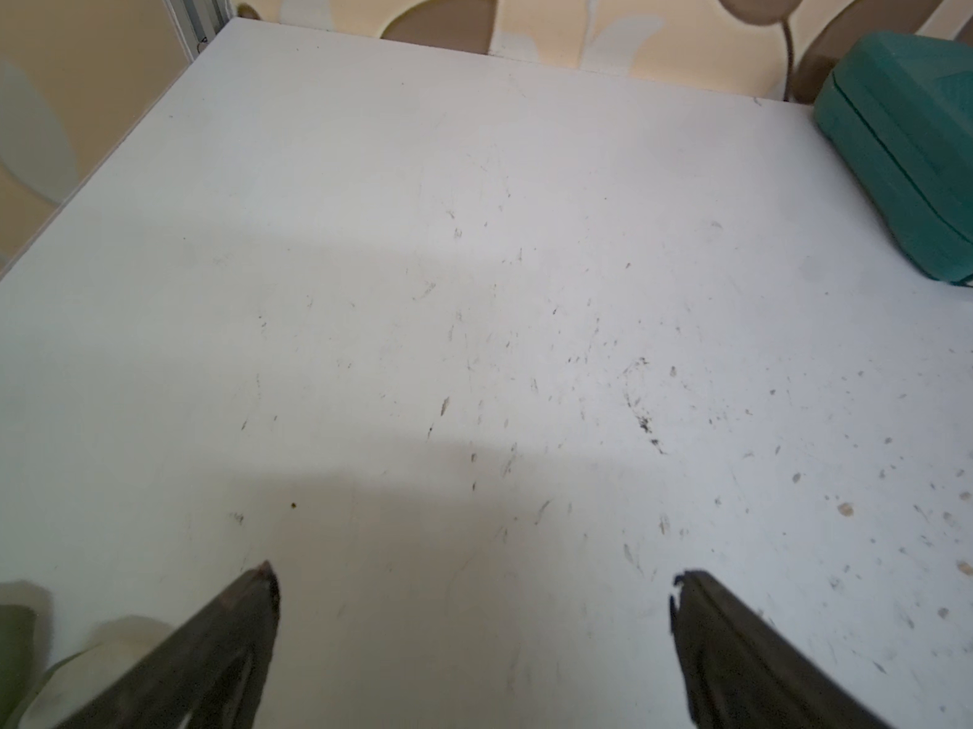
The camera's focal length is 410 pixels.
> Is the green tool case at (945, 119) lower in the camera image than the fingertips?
No.
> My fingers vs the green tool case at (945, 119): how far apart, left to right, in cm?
Right 27.3 centimetres.
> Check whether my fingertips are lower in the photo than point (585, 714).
No.
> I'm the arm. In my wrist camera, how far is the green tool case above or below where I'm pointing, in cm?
Up 9.5 centimetres.
